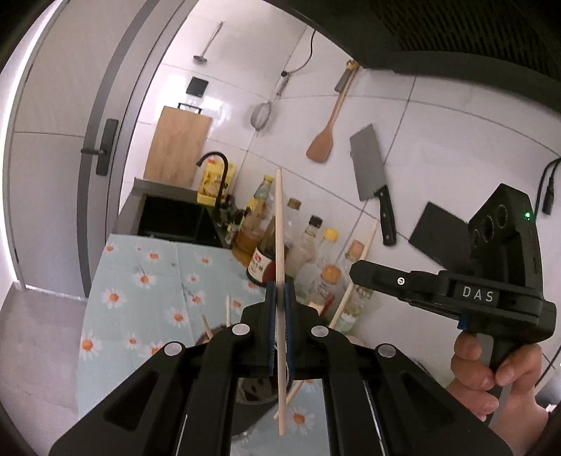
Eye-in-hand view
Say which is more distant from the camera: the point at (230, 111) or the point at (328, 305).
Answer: the point at (230, 111)
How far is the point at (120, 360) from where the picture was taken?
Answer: approximately 23.0 cm
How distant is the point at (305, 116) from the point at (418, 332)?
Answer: approximately 73.4 cm
